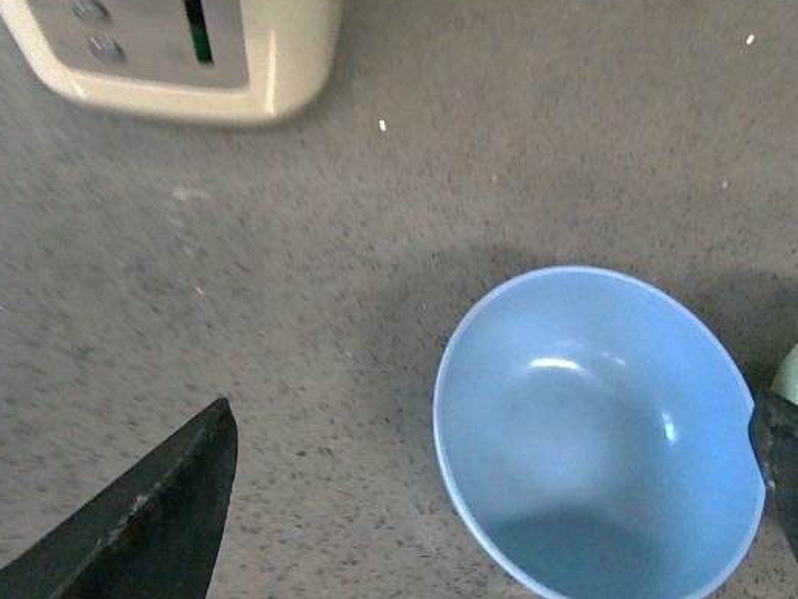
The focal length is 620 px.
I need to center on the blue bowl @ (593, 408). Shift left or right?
Right.

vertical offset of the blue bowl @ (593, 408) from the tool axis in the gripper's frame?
Down by 135 mm.

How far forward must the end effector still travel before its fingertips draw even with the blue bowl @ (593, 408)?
Roughly 155 mm.

